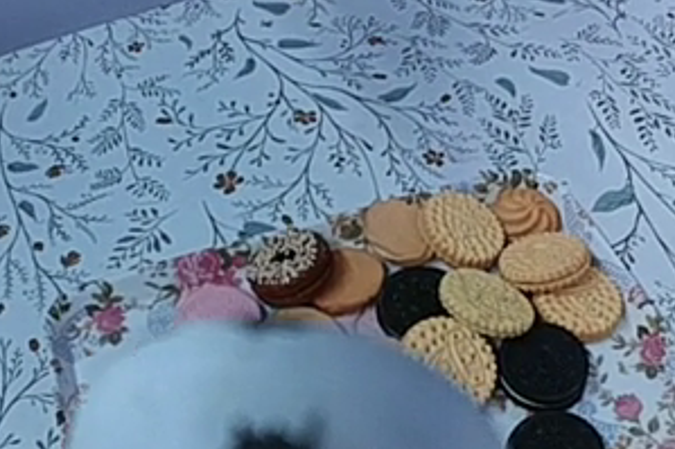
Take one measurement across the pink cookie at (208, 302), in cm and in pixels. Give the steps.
Actual size ~ 3.9 cm
Endpoints: (179, 304), (255, 301)
Size in the image = sqrt((255 - 179)**2 + (304 - 301)**2) = 76 px
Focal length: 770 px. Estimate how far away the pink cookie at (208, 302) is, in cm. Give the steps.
Depth = focal length * actual size / size in the image = 770 * 3.9 / 76 = 39.5 cm
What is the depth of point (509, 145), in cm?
47.1
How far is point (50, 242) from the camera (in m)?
0.43
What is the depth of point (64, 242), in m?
0.43
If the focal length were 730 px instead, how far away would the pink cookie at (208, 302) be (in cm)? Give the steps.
Depth = focal length * actual size / size in the image = 730 * 3.9 / 76 = 37.5 cm
